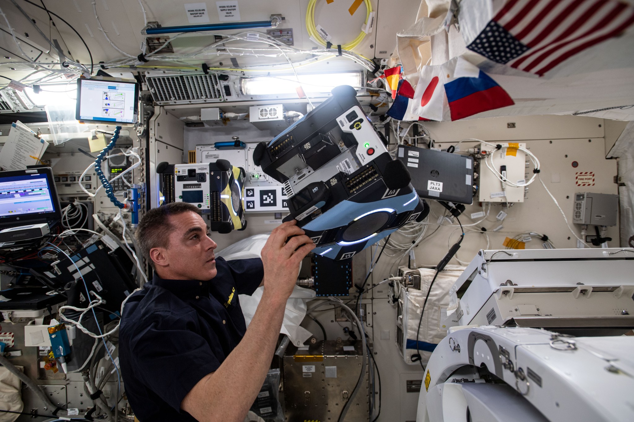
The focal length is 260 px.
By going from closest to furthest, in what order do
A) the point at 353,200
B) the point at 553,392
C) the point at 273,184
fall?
1. the point at 553,392
2. the point at 353,200
3. the point at 273,184

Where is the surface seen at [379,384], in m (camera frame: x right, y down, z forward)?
(0.62, 1.72, 2.58)

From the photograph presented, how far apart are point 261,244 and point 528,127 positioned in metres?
2.83

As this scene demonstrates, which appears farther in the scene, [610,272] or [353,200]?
[610,272]

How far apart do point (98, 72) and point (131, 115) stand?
530mm

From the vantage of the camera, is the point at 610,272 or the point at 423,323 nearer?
the point at 610,272

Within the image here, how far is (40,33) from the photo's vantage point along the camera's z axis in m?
2.10

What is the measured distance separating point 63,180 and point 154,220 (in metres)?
2.23

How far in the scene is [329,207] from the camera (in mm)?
1017

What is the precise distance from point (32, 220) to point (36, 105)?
117cm

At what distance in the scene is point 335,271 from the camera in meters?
2.36

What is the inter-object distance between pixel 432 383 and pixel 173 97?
117 inches

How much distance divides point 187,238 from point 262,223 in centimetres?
115

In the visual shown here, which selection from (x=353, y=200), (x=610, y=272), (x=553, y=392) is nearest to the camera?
(x=553, y=392)

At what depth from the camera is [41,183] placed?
239 cm

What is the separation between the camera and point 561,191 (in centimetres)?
254

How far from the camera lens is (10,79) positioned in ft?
8.42

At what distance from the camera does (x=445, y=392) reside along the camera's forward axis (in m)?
1.08

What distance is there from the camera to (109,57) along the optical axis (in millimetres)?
2305

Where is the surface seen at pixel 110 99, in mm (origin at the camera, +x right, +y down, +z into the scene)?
(-1812, -980, 2283)

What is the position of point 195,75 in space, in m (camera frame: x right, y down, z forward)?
(-1.07, -1.21, 2.31)

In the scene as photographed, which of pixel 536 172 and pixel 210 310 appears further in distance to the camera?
pixel 536 172

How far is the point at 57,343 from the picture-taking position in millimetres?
2254
